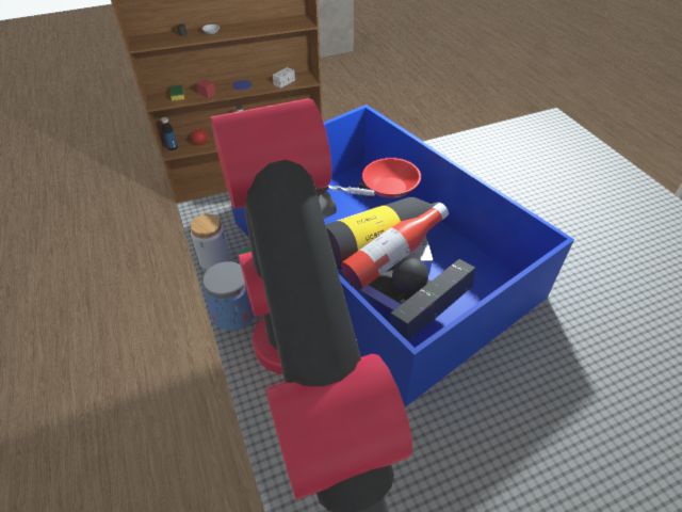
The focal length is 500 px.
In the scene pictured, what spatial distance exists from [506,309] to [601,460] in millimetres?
280

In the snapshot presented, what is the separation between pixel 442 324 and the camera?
99.7 centimetres

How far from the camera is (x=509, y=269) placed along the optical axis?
108.7cm

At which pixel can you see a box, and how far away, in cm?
(433, 300), 85.1 cm

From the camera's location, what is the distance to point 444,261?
1.112 meters

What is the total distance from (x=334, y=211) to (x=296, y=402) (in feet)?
2.373

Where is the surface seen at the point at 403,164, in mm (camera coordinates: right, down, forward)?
(142, -208, 1150)

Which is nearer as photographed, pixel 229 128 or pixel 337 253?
pixel 229 128

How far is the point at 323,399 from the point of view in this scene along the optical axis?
0.452 m

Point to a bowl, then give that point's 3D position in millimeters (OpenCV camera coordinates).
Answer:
(391, 177), at (116, -180, 1159)

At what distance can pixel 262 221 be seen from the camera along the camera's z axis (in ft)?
1.717

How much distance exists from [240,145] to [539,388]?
2.274ft

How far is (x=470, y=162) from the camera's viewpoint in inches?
53.77

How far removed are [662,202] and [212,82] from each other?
191.3 cm

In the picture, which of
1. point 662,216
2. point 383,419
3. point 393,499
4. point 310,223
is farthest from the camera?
point 662,216

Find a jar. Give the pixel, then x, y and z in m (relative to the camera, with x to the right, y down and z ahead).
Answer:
(227, 296), at (-0.207, 0.073, 0.917)

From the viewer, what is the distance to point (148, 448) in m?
1.792

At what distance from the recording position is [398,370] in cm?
83.1

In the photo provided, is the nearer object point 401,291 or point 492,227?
point 401,291

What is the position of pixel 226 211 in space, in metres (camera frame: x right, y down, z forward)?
(-0.281, -0.109, 1.236)
